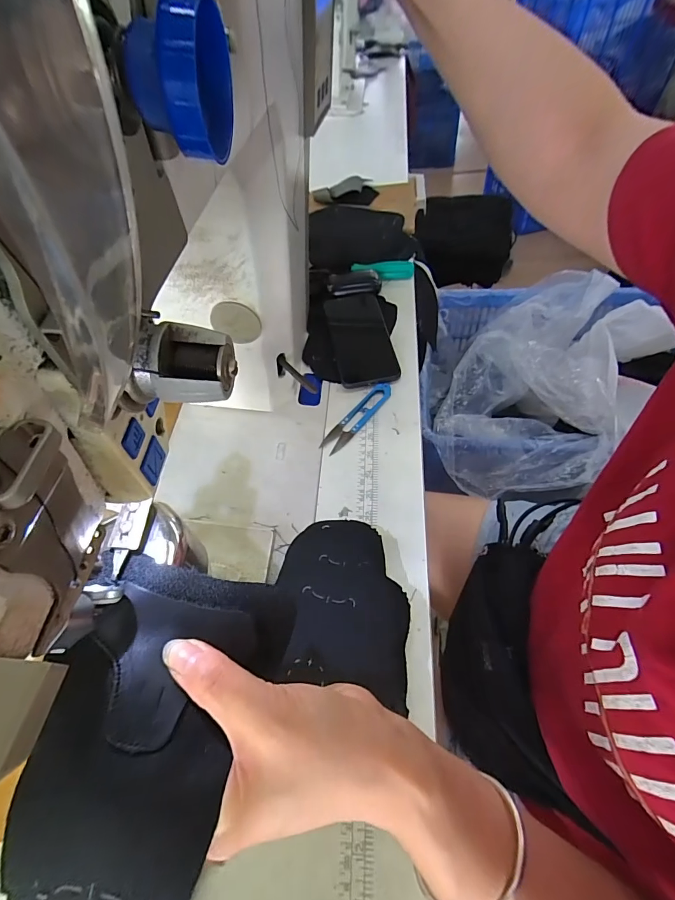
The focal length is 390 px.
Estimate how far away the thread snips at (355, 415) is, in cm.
47.6
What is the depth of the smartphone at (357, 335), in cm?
54.5
